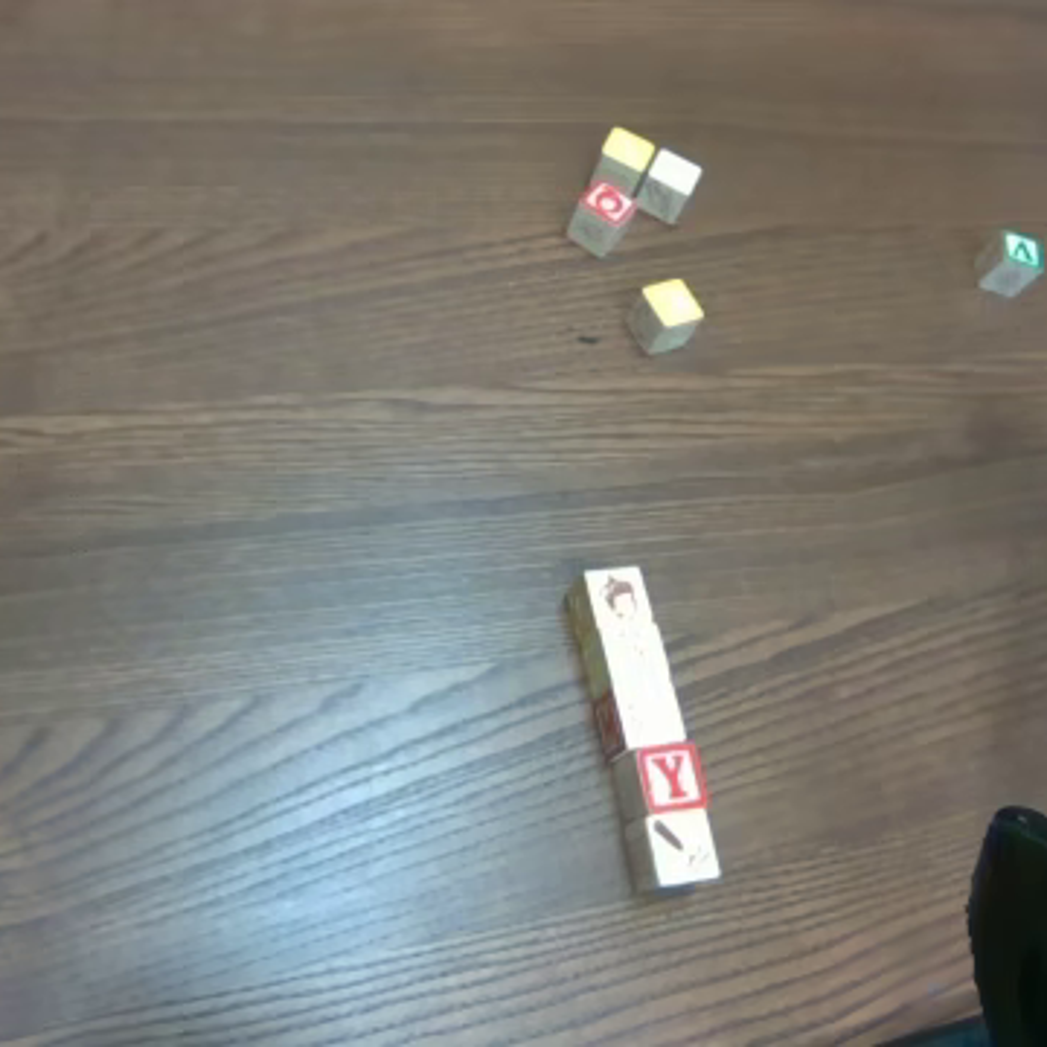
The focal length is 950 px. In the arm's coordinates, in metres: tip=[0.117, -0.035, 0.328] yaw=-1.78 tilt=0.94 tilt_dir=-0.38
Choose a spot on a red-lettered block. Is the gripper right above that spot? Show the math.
Red-lettered block: at (658, 780)
Where the gripper would land: (268, 963)
Gap right in the image ≈ 0.165 m
Gap up in the image ≈ 0.078 m
Image right, in the arm's axes = (cos(yaw), sin(yaw)) = (cos(-1.78), sin(-1.78)) = (-0.208, -0.978)
Image up, in the arm's axes = (-sin(yaw), cos(yaw)) = (0.978, -0.208)
Move = gap right · image right + gap up · image up = 0.165 · (-0.208, -0.978) + 0.078 · (0.978, -0.208) = (0.042, -0.178) m
Goal = tip + move = (0.117, -0.035) + (0.042, -0.178) = (0.159, -0.213) m
Distance to move = √(0.042² + (-0.178)²) = 0.183 m
Lined up (within 0.02 m)? 0.183 ≥ 0.02, so no
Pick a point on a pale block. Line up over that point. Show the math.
Pale block: at (673, 853)
Where the gripper would land: (268, 963)
Gap right in the image ≈ 0.170 m
Gap up in the image ≈ 0.047 m
Image right, in the arm's axes = (cos(yaw), sin(yaw)) = (cos(-1.78), sin(-1.78)) = (-0.208, -0.978)
Image up, in the arm's axes = (-sin(yaw), cos(yaw)) = (0.978, -0.208)
Move = gap right · image right + gap up · image up = 0.170 · (-0.208, -0.978) + 0.047 · (0.978, -0.208) = (0.011, -0.176) m
Goal = tip + move = (0.117, -0.035) + (0.011, -0.176) = (0.128, -0.211) m
Distance to move = √(0.011² + (-0.176)²) = 0.176 m
Lined up to begin with (within 0.02 m)? 0.176 ≥ 0.02, so no
